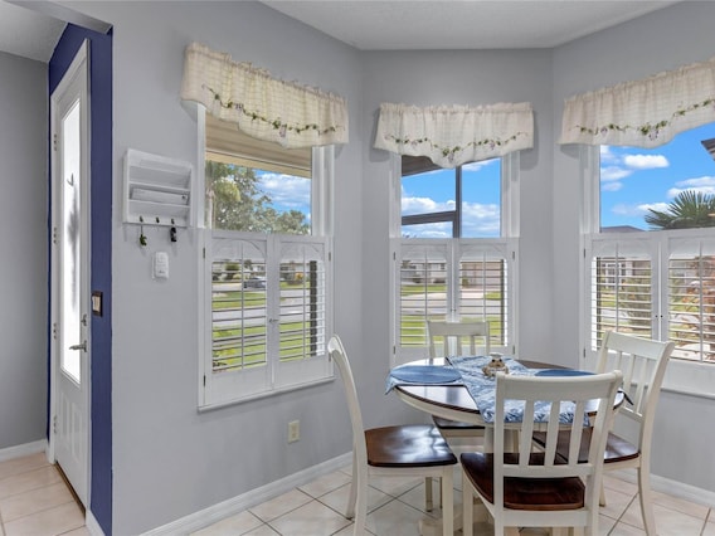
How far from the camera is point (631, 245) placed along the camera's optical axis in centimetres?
263

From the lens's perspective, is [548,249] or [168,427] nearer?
[168,427]

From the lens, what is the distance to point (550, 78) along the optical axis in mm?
2970

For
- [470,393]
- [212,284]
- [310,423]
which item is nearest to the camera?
[470,393]

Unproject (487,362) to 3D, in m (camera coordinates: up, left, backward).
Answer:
(-0.54, -0.74, -2.40)

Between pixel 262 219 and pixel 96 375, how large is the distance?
1.15 metres

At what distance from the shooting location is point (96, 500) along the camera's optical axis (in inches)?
83.7

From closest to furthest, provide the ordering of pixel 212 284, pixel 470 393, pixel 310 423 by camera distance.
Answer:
pixel 470 393, pixel 212 284, pixel 310 423

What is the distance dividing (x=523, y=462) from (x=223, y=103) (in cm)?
215

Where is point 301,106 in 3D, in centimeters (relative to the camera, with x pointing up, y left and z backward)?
(98, 34, -262)

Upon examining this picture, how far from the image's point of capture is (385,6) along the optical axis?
2511mm

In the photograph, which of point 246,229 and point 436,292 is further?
point 436,292

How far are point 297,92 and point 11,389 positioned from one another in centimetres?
283

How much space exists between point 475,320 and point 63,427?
2.72 metres

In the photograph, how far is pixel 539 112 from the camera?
117 inches

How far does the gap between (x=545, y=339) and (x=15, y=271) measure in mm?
3722

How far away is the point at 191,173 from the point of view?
2.19 metres

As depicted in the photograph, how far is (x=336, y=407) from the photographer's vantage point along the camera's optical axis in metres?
2.85

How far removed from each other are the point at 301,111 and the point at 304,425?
1.93 m

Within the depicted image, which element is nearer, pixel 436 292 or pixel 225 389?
pixel 225 389

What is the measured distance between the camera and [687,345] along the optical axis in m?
2.41

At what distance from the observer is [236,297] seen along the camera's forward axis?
7.72 feet

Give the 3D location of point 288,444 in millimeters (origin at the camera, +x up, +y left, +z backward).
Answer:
(-1061, 408, -2593)
